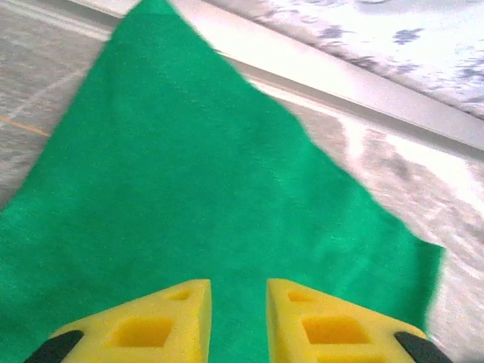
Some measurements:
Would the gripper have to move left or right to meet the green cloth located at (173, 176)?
Left
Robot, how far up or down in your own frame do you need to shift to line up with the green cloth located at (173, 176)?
Up 19 millimeters
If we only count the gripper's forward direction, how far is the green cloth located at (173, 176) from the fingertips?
35 millimeters
